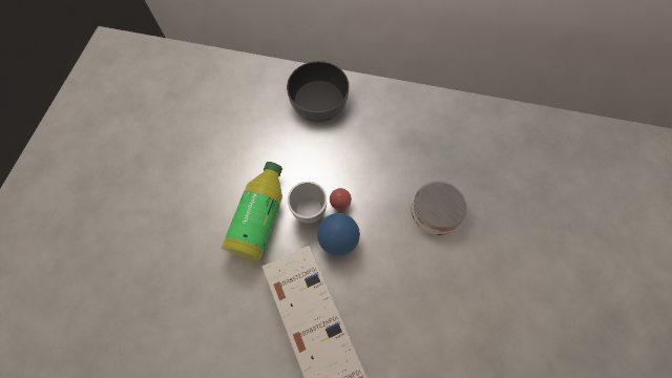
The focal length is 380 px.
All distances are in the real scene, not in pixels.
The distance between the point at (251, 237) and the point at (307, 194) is 121 mm.
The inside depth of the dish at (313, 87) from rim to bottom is 43 mm.
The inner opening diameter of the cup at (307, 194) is 56 mm.
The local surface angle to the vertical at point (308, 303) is 90°.
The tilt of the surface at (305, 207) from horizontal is 1°.
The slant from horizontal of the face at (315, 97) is 0°.
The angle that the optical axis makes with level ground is 68°.
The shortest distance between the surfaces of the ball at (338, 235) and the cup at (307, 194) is 6 mm.
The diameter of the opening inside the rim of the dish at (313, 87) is 107 mm.
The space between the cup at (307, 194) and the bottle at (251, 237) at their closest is 15 mm.
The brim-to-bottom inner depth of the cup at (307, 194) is 49 mm.
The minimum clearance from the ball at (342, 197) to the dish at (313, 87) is 136 mm.
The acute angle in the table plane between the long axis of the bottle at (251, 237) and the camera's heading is 16°.
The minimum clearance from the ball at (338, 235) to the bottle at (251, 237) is 72 mm.
